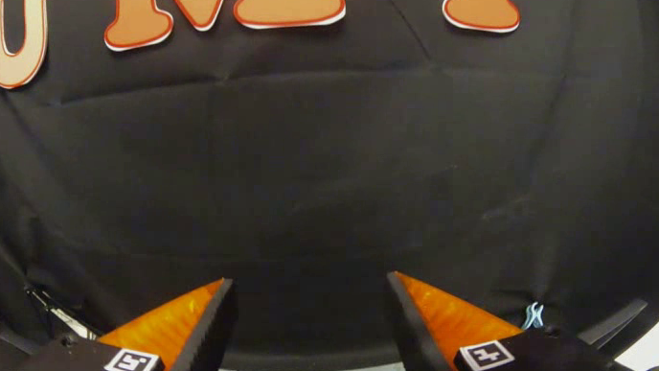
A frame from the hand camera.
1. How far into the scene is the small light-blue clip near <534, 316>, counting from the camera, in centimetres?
90.9 cm
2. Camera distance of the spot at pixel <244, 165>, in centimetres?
49.4 cm
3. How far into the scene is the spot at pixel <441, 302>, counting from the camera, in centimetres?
11.9 cm
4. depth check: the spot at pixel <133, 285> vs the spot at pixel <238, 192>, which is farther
the spot at pixel <133, 285>
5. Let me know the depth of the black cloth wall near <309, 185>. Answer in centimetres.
52.2 cm
